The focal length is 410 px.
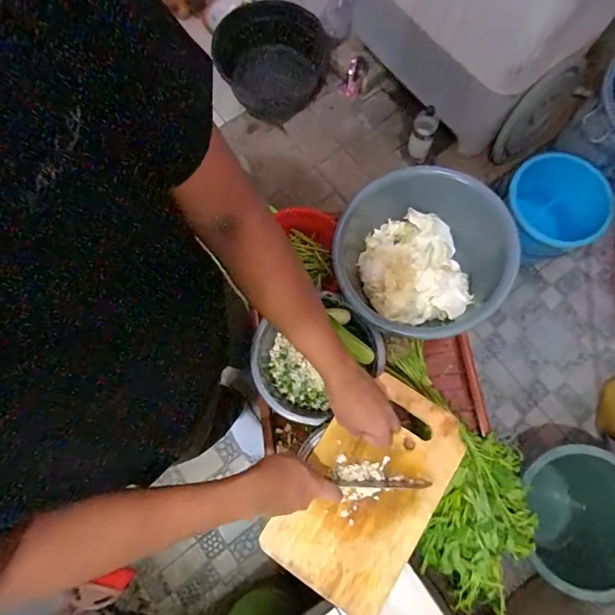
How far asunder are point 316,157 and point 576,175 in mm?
1028

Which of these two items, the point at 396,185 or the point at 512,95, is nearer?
the point at 396,185

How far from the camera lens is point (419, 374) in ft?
2.460

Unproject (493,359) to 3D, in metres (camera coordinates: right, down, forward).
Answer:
(0.635, 0.179, 1.398)

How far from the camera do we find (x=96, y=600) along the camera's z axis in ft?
3.858

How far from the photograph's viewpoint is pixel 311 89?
5.740ft

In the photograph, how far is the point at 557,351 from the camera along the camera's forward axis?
1.389 m

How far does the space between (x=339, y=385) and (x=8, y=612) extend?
1.221m

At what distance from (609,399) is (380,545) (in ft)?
3.761

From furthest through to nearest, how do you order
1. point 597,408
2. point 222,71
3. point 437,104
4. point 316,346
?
point 222,71, point 437,104, point 597,408, point 316,346

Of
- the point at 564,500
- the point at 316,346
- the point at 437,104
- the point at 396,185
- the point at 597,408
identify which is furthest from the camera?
the point at 437,104

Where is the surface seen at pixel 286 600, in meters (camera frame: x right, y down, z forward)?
(-0.059, 0.841, 1.176)

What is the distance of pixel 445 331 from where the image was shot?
674 mm

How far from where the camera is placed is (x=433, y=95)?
1.448 meters

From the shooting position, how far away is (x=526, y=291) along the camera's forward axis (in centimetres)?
145.3

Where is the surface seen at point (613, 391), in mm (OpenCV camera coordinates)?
(983, 268, 1313)

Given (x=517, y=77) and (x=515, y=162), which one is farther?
(x=515, y=162)

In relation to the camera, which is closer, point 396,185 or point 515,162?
point 396,185

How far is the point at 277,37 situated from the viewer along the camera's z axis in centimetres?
171.2

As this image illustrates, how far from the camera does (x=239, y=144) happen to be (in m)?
1.790

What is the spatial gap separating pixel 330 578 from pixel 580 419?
1.144m

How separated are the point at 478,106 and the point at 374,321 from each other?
3.427 feet

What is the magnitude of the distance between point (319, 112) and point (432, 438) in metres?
1.572
